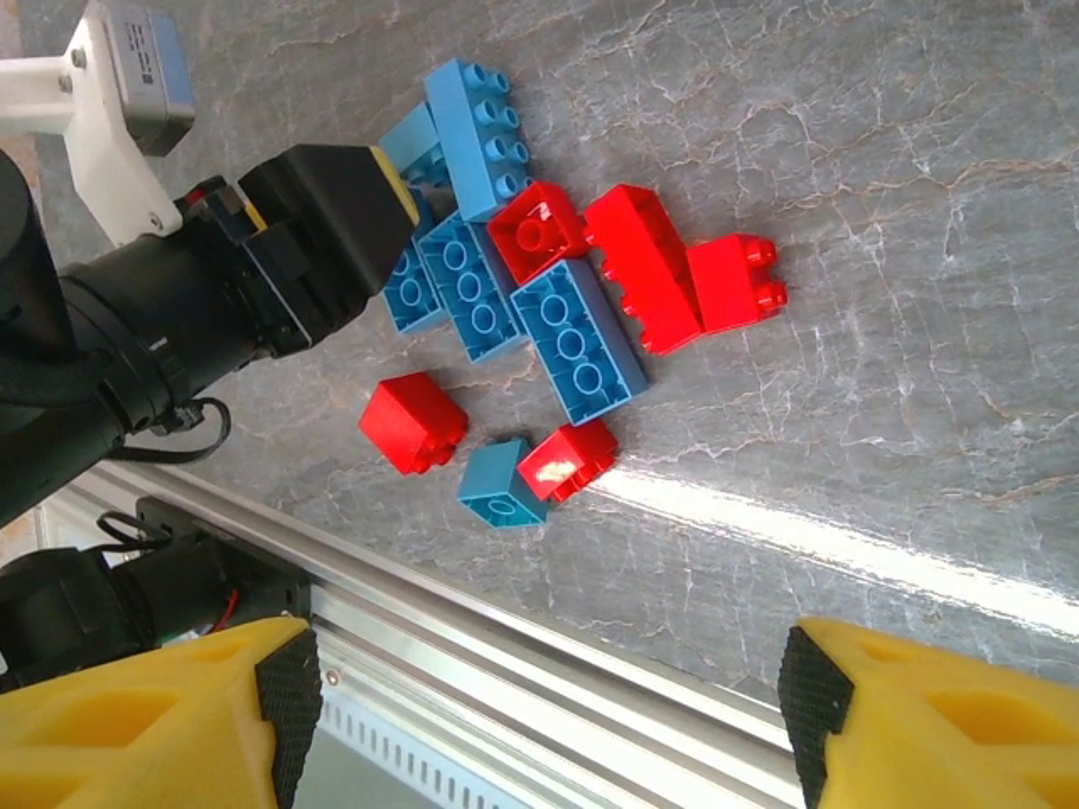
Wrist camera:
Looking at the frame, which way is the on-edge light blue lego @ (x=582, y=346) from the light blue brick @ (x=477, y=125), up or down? down
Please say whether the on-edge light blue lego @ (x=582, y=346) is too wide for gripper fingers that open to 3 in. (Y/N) N
